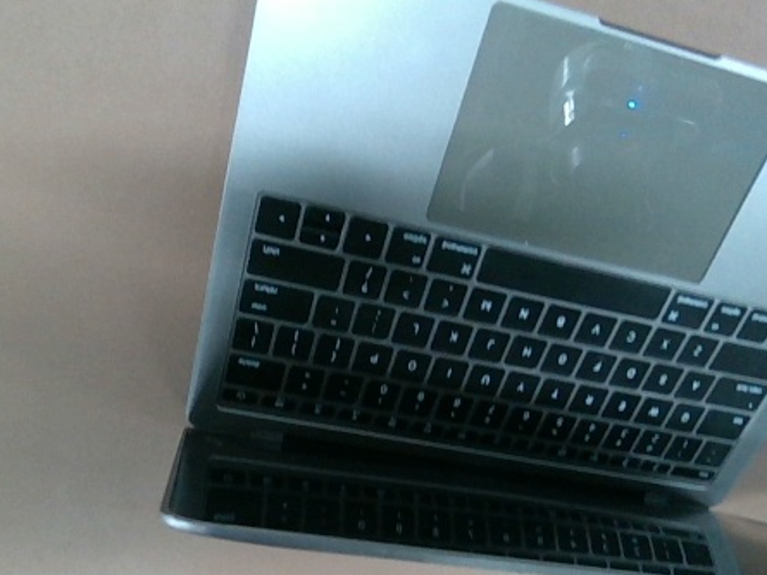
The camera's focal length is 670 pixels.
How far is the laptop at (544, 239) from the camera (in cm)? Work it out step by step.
Real size ≈ 22.4 cm
Edge pixels: (509, 568), (569, 10)
Apparent size = √((569 − 509)² + (568 − 10)²) = 561 px
Depth = focal length × real size / apparent size = 670 × 22.4 / 561 = 26.8 cm
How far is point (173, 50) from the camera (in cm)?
24.9
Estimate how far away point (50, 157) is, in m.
0.26
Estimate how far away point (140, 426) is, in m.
0.33
